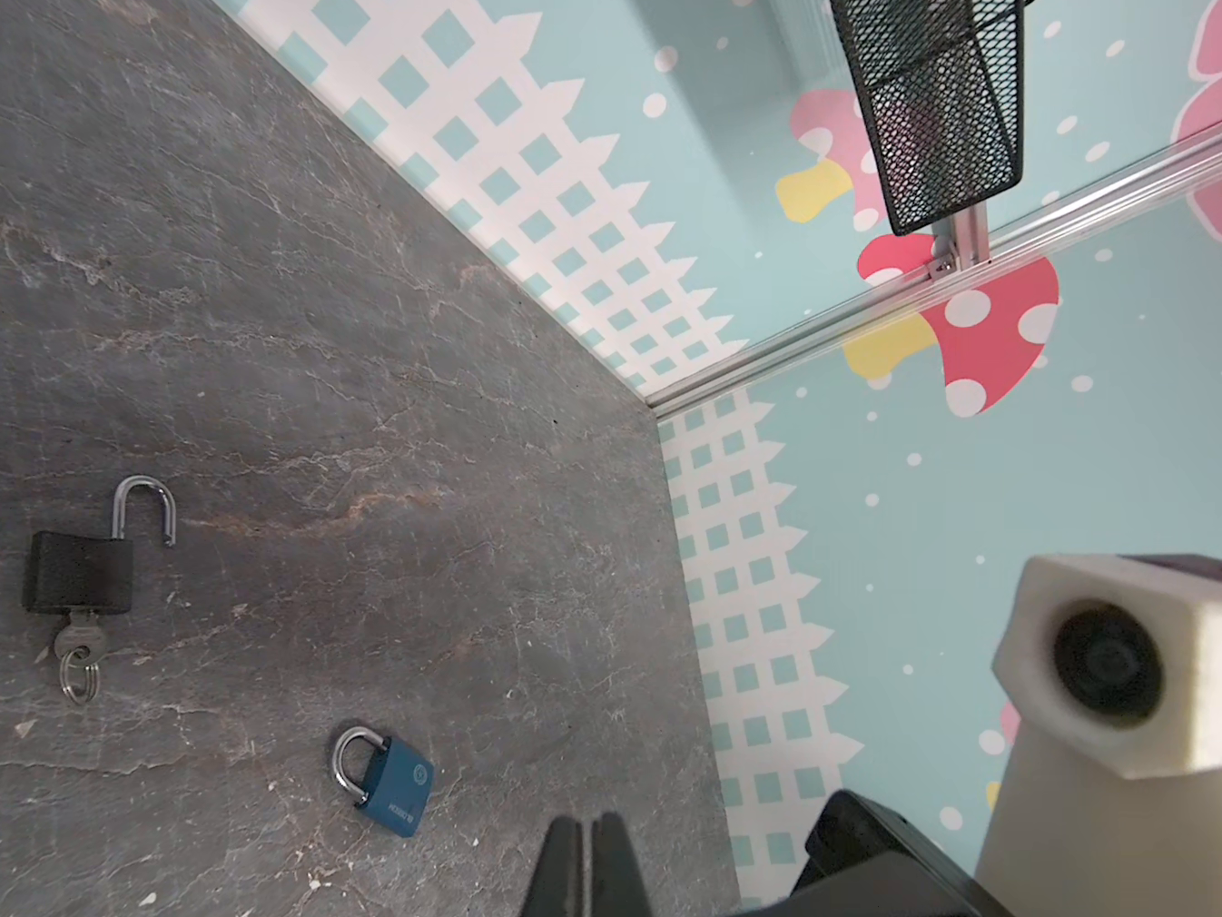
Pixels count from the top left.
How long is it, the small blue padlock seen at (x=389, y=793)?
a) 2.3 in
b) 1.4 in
a
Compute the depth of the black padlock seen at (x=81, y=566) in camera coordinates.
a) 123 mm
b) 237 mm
b
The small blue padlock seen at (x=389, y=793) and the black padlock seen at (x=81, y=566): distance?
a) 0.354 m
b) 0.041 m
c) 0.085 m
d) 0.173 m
d
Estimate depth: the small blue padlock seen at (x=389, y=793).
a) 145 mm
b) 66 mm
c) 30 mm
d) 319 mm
d
